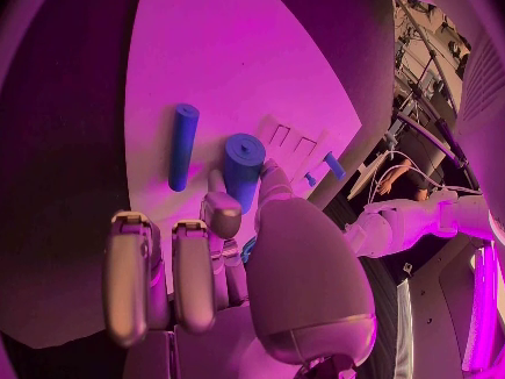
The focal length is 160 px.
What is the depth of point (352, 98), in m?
0.18
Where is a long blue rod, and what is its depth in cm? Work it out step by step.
Pixel: (184, 144)
Edges: (173, 189), (188, 105)
Size in pixels = sqrt((188 - 173)**2 + (189 - 105)**2) = 85 px
Physical size ~ 4.8 cm
Distance = focal length * physical size / size in pixels = 160 * 4.8 / 85 = 9.0 cm
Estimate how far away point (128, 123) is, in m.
0.07
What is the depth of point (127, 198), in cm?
9.8
